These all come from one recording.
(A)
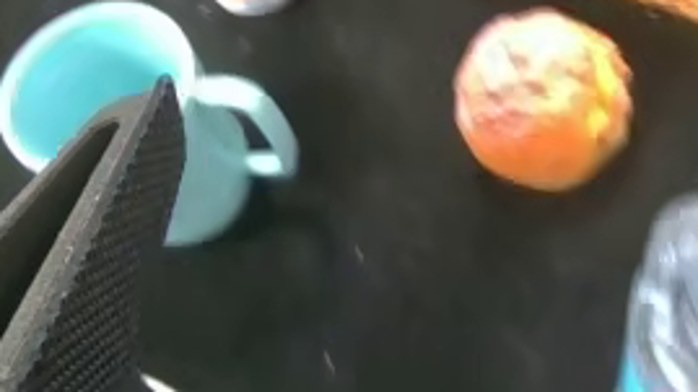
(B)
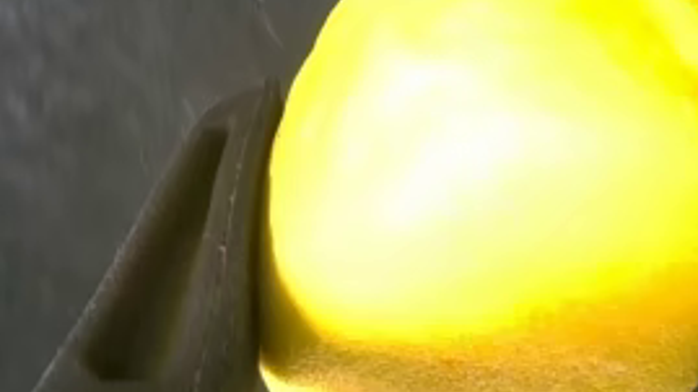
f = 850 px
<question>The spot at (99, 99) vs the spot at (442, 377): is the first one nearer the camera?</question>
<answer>No</answer>
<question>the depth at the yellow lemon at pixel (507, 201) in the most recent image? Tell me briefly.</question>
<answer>Its depth is about 8.4 cm.</answer>
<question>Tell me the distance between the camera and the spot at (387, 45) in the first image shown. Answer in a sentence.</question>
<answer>The camera is 43.0 cm from the spot at (387, 45) in the first image shown.</answer>
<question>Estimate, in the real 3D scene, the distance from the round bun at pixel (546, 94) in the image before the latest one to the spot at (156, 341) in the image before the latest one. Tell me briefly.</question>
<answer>That's roughly 20.4 cm.</answer>
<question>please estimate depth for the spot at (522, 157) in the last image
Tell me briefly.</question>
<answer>About 8.4 cm from the camera.</answer>
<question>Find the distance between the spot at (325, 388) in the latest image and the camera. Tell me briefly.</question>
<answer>It's about 10.4 cm away.</answer>
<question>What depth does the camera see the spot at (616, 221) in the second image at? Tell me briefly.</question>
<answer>It's 8.4 cm away.</answer>
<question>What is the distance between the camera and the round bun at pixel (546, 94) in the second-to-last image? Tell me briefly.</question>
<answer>Somewhere near 33.7 cm.</answer>
